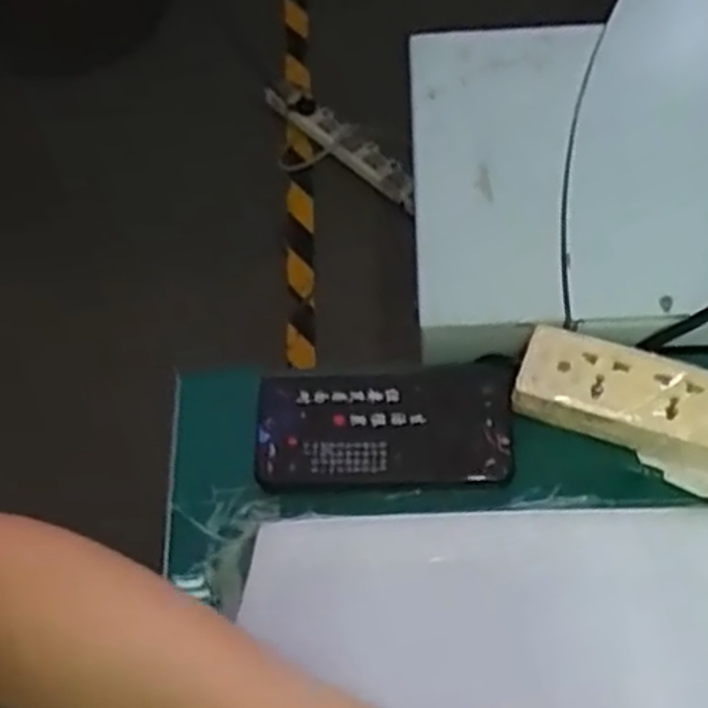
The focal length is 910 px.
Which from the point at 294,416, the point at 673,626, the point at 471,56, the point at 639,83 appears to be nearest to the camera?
the point at 673,626

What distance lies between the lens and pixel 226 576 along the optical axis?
20.58 inches

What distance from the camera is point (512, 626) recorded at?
0.53 m

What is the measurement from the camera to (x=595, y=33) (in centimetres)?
67.0

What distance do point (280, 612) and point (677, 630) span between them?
0.763ft

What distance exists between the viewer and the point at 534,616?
0.52 meters

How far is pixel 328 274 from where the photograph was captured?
5.868 ft

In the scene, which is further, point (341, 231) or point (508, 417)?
point (341, 231)

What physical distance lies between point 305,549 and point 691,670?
0.770 ft

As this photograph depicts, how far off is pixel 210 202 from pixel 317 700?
140.0cm

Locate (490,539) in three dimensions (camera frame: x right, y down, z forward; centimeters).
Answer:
(8.1, 11.0, 52.8)

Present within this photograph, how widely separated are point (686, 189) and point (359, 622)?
59.8 cm

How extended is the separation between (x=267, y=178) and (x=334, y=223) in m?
0.17

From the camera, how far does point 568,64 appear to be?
2.123ft

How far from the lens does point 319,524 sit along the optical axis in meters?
0.54

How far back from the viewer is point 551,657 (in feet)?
1.71

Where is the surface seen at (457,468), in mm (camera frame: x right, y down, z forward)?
(63, 70, 545)

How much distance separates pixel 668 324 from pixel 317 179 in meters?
1.21

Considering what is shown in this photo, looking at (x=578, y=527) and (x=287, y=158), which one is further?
(x=287, y=158)

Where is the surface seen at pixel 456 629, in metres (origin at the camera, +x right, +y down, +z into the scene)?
(0.061, 0.165, 0.530)

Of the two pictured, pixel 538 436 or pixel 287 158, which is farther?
pixel 287 158

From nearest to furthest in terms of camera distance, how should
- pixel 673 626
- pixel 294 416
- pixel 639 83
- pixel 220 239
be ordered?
pixel 673 626 < pixel 294 416 < pixel 639 83 < pixel 220 239

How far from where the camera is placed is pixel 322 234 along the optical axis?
1750 millimetres
